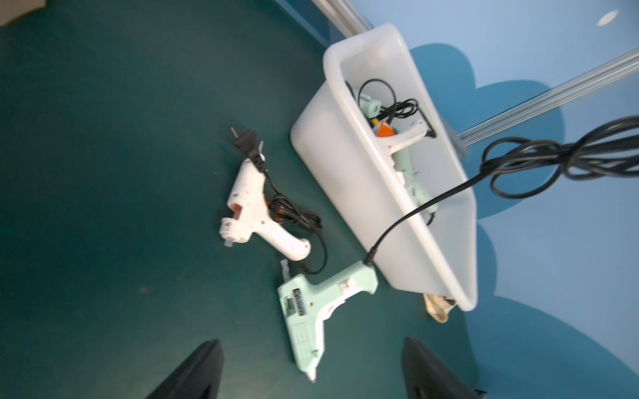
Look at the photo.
Which one is closer to the lens, point (x=205, y=156) or point (x=394, y=93), in this image?
[A] point (x=205, y=156) [B] point (x=394, y=93)
Answer: [A] point (x=205, y=156)
How much distance lies between point (x=243, y=85) and point (x=205, y=156), point to point?
[A] 0.228m [B] 0.114m [C] 0.057m
Answer: [B] 0.114m
between point (x=66, y=311) and point (x=114, y=228) which is further from camera
[A] point (x=66, y=311) [B] point (x=114, y=228)
Answer: [B] point (x=114, y=228)
Figure out whether point (x=270, y=44) or point (x=243, y=85) is nearer the camera.
[A] point (x=270, y=44) [B] point (x=243, y=85)
Answer: [B] point (x=243, y=85)
Kindly provide the distance between point (x=394, y=93) and point (x=270, y=44).
[A] 0.462m [B] 0.246m [C] 0.131m [D] 0.868m
Answer: [B] 0.246m
depth from camera for point (x=125, y=309)
[A] 0.100m [B] 0.170m [C] 0.034m [D] 0.058m
Answer: [B] 0.170m
How far apart are point (x=66, y=311) and point (x=114, y=228) in real space, point to point?
[A] 0.058m [B] 0.119m
Answer: [A] 0.058m
